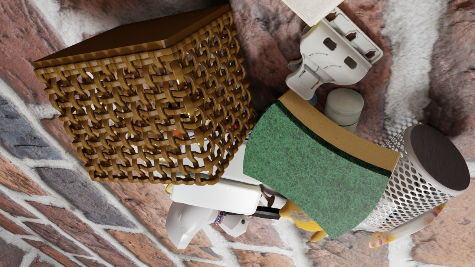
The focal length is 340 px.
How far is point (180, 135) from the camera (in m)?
0.773
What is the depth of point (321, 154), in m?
0.599
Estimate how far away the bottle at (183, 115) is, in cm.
75.4
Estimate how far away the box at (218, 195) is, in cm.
77.5
